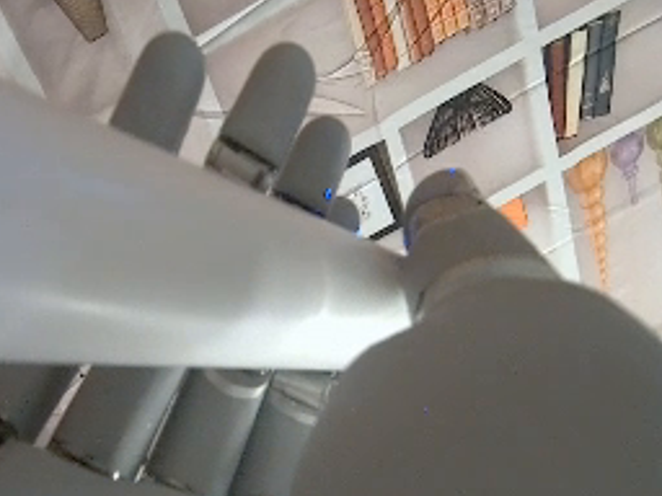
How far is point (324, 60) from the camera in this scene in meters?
0.64

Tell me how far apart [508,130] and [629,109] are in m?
0.17

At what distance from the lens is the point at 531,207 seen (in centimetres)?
79.2

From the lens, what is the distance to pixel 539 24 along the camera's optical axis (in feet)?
2.42

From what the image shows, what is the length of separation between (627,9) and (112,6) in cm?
57.6

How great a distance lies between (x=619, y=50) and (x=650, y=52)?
0.04 meters

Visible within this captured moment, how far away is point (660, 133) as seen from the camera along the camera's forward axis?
2.767 ft

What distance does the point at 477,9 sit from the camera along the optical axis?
2.304ft

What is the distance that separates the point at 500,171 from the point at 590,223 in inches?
6.28

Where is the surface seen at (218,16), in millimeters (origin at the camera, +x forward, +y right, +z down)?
(586, -114, -202)

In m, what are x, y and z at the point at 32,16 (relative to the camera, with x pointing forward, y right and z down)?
(0.513, -0.271, -0.192)

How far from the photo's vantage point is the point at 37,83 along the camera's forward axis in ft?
1.72

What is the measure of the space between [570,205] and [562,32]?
0.618ft

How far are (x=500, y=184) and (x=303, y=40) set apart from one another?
0.29m

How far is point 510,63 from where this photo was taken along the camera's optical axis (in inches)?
28.91

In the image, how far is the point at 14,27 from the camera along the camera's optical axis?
20.01 inches

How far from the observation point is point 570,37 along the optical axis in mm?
758

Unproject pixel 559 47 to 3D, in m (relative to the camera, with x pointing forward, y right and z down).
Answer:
(0.756, 0.244, -0.198)
